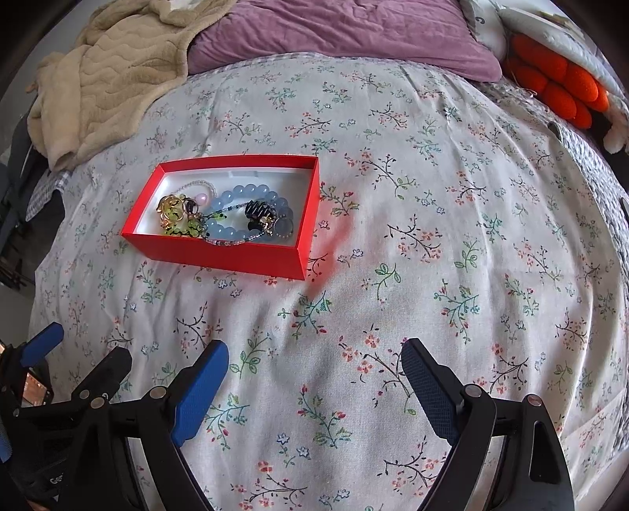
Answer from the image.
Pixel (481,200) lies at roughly 22.3 cm from the camera.
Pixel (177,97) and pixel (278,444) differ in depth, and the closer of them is pixel (278,444).
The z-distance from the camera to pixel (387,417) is 15.3 cm.
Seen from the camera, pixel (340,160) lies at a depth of 25.1 cm.
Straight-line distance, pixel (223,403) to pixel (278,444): 5.5 cm.
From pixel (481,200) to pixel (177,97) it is 53.6 cm.
